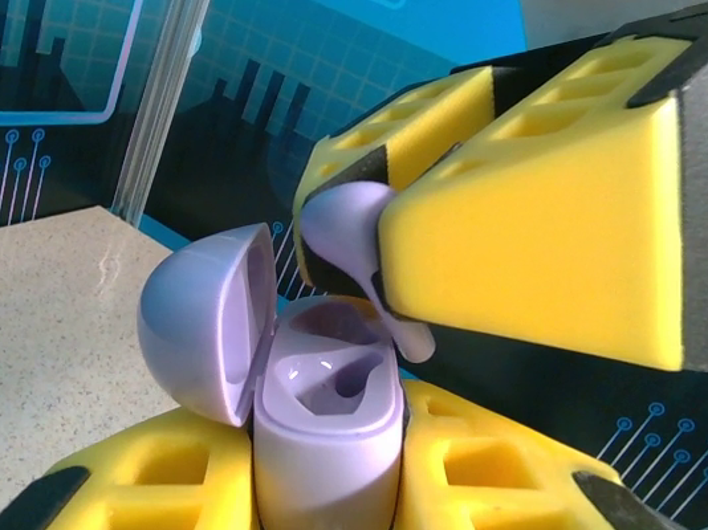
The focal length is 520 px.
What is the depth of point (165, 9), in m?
0.741
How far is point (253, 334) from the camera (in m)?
0.078
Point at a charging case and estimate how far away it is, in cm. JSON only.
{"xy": [328, 437], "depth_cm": 6.1}
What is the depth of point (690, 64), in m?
0.067
